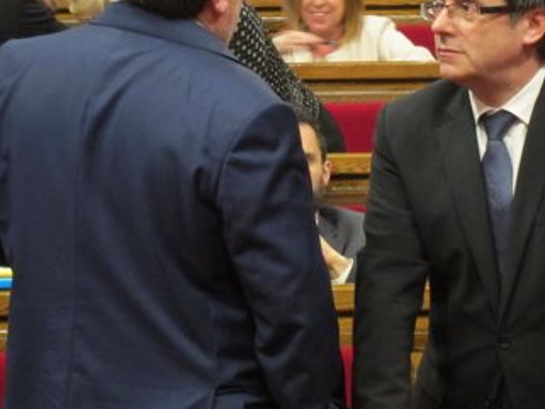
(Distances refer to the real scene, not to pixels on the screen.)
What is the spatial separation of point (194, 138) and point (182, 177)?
5 cm

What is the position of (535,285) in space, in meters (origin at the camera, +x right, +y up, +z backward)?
(0.31, -0.10, -5.21)

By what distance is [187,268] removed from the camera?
16.1 ft

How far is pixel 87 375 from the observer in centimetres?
494

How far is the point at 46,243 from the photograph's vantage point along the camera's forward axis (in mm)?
5011

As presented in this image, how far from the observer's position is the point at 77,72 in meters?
5.03

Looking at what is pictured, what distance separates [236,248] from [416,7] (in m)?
8.07

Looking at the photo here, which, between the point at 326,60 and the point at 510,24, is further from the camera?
the point at 326,60

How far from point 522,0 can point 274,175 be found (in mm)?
585

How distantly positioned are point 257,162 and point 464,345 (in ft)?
1.87

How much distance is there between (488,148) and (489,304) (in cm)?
23

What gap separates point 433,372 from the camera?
5.40 metres

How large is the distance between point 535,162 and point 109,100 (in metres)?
0.60

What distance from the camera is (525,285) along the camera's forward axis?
17.1 ft

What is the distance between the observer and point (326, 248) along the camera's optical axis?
305 inches

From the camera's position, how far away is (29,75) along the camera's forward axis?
5.10m

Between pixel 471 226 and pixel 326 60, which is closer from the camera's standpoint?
pixel 471 226

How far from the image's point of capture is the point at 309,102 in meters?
8.47

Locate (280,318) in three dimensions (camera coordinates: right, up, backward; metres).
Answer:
(0.01, -0.13, -4.83)

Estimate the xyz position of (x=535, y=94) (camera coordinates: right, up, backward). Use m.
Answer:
(0.32, 0.14, -5.39)
